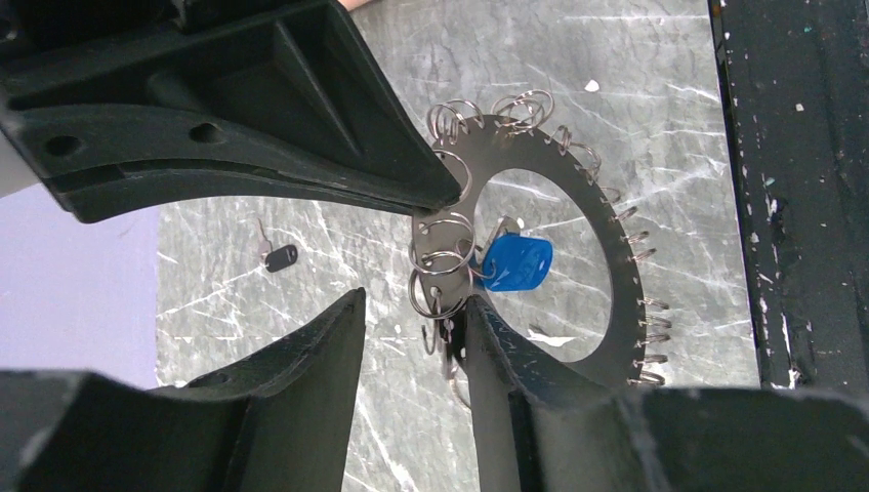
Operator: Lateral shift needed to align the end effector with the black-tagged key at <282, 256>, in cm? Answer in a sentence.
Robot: The arm's lateral step to align the jaws with the black-tagged key at <282, 256> is 16.0 centimeters left.
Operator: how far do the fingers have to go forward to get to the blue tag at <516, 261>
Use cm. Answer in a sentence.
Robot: The remaining forward travel before the fingers are even with the blue tag at <516, 261> is 2.3 centimeters.
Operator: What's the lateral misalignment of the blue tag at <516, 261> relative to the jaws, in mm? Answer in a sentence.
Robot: The left/right displacement of the blue tag at <516, 261> relative to the tool tip is 38 millimeters right.
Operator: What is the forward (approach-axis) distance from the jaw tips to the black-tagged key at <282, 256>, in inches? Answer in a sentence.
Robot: The fingertips would come level with the black-tagged key at <282, 256> after a forward move of 8.4 inches.
